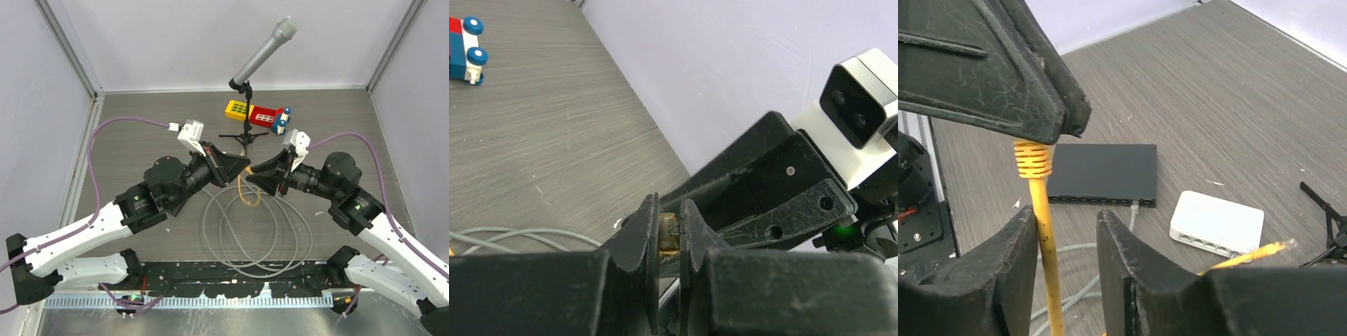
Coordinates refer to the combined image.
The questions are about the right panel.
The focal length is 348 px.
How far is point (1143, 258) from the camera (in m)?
0.089
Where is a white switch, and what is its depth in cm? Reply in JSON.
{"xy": [1217, 222], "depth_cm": 43.0}
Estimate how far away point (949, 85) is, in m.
0.118
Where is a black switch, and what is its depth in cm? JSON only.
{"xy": [1103, 174], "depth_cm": 50.4}
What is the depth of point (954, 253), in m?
0.489
